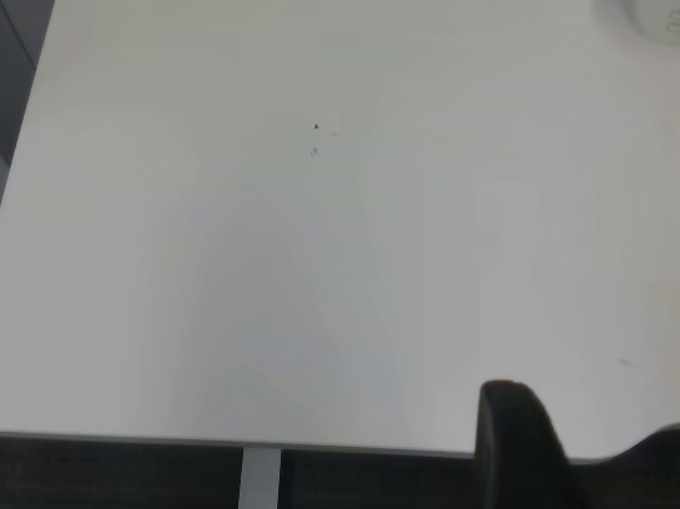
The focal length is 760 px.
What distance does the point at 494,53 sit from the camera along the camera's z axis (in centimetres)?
60.1

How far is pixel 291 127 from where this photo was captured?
0.57 m

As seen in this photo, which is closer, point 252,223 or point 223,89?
point 252,223

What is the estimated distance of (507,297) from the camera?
19.94 inches

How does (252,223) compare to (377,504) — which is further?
(377,504)

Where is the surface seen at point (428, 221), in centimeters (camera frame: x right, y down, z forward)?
(6.2, -2.3, 53.2)

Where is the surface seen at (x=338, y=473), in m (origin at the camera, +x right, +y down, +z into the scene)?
(-0.002, 0.361, 1.257)

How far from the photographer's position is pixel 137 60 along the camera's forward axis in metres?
0.60

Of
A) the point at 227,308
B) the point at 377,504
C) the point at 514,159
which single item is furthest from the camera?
the point at 377,504

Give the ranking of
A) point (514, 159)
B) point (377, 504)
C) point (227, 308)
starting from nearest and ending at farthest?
point (227, 308)
point (514, 159)
point (377, 504)

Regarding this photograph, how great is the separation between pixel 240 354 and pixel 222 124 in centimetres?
18.3

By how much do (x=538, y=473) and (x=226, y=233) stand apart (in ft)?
1.46

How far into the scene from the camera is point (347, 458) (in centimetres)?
126.8

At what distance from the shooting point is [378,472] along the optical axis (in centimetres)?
125.9

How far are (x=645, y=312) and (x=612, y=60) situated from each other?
0.689ft

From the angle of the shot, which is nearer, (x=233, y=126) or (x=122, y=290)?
(x=122, y=290)

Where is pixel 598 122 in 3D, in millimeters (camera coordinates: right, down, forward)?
(190, -97, 571)

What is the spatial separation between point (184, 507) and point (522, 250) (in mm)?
912

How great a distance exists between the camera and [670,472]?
125.5 cm

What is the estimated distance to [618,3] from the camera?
2.045ft

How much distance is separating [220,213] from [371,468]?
832 millimetres

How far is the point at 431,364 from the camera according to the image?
48.5 cm

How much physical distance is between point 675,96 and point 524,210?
6.16 inches
